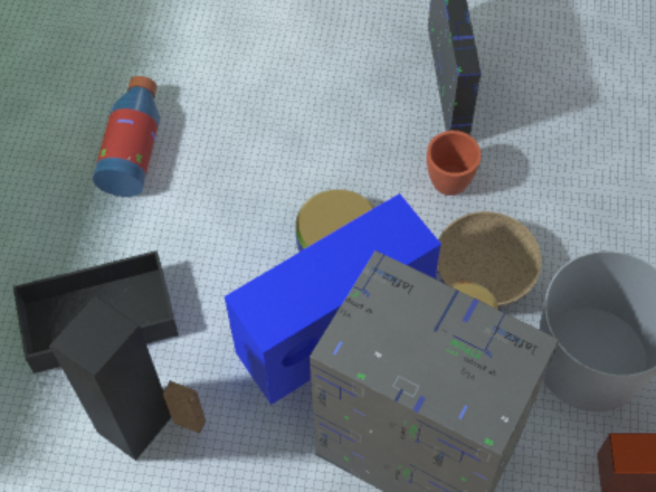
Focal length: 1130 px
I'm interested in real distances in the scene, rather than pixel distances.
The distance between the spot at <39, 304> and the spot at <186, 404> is 0.218 meters.
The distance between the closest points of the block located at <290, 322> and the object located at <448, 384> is 0.018 meters.
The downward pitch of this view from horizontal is 61°.
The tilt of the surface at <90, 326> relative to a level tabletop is 0°.
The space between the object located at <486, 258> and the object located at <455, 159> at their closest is 0.034 meters.
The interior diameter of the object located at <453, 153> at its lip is 0.048 meters.
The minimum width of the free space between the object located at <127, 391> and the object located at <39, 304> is 0.043 meters.
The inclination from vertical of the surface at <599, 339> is 90°.
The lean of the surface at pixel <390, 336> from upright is 90°.
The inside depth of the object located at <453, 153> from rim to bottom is 0.048 meters.
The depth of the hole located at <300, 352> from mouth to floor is 0.009 meters.
